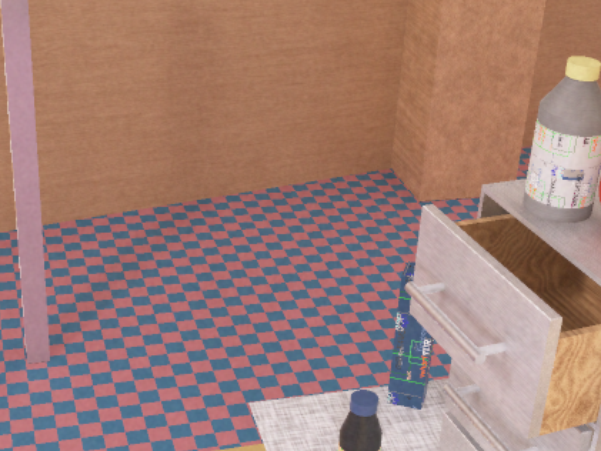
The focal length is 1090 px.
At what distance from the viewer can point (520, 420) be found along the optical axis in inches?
35.96

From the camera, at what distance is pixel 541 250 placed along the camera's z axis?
110.1 centimetres

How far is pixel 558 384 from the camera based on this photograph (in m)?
0.90

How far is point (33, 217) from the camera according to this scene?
2747 mm

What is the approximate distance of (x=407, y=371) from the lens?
1360 mm

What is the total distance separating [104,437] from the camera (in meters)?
2.68

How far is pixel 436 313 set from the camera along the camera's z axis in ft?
3.14

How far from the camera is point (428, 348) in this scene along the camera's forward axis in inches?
52.60

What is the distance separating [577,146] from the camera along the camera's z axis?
95.6 centimetres
